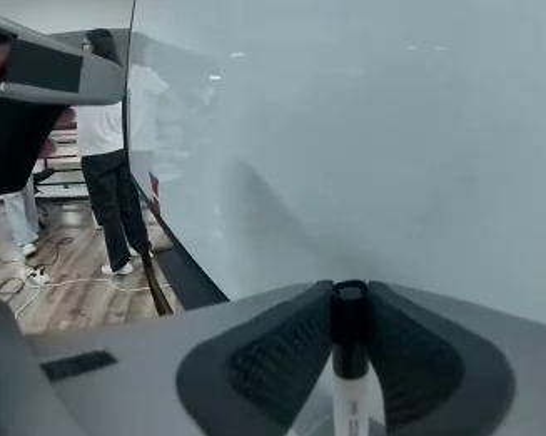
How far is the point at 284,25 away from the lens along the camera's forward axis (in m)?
0.135

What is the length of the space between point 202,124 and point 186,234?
204 mm

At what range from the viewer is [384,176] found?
10.7cm

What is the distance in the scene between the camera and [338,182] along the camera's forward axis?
0.132m

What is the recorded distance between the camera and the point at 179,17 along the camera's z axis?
0.308 metres

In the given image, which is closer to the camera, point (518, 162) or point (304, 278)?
point (518, 162)

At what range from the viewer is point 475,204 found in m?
0.076

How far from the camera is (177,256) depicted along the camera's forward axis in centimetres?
45.8

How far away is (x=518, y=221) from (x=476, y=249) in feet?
0.068

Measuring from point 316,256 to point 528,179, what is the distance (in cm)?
12.6

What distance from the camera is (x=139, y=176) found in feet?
2.573

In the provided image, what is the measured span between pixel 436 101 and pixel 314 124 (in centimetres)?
7.1

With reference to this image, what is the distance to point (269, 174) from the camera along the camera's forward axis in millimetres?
184

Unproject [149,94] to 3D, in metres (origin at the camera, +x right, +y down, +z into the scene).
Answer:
(-0.284, -0.251, 0.513)

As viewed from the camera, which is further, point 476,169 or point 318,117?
point 318,117

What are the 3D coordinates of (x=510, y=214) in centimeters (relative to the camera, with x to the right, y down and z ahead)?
(8.3, 0.3, 6.6)

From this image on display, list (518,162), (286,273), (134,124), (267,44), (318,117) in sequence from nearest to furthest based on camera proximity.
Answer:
(518,162) < (318,117) < (267,44) < (286,273) < (134,124)
